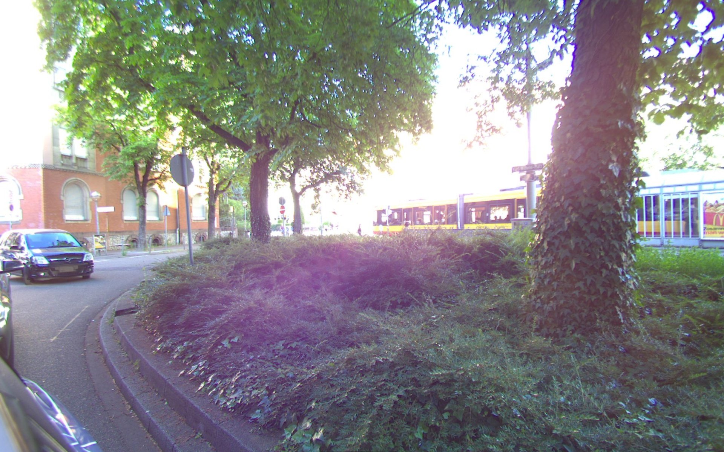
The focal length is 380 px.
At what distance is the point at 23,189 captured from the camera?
71.8ft

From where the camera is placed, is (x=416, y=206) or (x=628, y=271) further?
(x=416, y=206)

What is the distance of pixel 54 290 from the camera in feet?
32.0

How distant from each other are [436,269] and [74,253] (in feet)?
38.6

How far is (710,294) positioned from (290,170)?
19.7 m

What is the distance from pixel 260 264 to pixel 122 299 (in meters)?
4.14

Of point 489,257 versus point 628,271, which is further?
point 489,257

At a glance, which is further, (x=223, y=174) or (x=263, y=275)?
(x=223, y=174)

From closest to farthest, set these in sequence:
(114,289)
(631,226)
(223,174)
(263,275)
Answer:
(631,226) < (263,275) < (114,289) < (223,174)

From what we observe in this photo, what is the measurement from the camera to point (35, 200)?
2202cm

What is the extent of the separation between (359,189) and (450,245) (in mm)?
16191

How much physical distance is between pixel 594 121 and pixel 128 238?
3157 centimetres

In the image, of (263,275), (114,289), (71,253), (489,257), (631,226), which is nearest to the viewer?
(631,226)

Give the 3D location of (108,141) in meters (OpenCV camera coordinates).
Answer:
(-15.62, -5.09, 23.67)

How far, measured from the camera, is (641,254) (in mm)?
3037

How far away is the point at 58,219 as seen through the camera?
23.0 meters

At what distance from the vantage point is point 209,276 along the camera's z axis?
489cm

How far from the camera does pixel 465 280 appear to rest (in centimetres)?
520

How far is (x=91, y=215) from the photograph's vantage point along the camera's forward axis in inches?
992

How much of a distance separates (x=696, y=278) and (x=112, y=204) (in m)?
31.3

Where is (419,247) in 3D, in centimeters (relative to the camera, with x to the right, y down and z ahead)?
(94, 33, 555)

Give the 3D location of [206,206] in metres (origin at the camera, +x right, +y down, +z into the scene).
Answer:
(-14.05, -1.65, 35.17)

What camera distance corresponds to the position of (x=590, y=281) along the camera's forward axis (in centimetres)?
309
